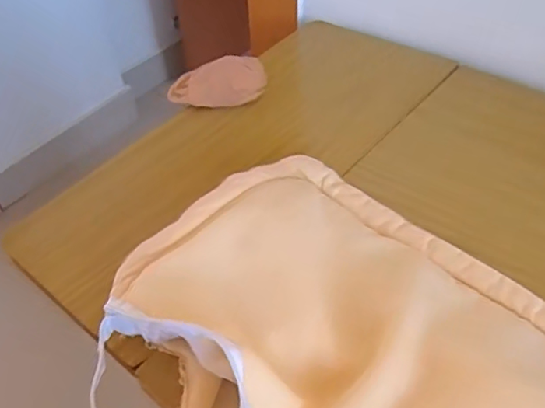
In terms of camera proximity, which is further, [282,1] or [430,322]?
[282,1]

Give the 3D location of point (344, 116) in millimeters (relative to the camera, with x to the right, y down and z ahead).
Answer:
(65, -80, 501)

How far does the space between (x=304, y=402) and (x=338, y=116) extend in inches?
11.52

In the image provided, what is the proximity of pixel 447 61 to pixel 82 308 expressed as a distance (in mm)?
410

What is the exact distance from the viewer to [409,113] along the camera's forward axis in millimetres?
495

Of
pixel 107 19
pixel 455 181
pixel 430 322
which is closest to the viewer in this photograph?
pixel 430 322

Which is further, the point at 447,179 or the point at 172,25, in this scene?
the point at 172,25

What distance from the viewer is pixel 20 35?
4.456 feet

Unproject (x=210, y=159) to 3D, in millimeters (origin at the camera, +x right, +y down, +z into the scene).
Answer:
(-54, -38, 472)

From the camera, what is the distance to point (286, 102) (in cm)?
52.0

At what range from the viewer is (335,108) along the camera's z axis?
510 millimetres

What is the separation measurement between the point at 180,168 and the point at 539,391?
307 millimetres

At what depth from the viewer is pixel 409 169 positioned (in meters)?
0.449

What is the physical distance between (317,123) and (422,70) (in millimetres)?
132

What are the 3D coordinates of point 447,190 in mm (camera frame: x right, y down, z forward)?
(134, -11, 430)

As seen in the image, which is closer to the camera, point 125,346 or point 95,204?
point 125,346

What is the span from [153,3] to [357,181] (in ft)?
4.601

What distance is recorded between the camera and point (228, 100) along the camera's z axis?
1.687 feet

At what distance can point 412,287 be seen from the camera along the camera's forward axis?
1.074ft

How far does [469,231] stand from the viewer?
0.404 metres

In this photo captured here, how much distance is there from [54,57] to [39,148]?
0.256 metres

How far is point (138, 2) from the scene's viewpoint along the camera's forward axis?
5.224 ft

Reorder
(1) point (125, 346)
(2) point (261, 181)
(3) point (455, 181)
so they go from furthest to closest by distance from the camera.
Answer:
(3) point (455, 181), (2) point (261, 181), (1) point (125, 346)
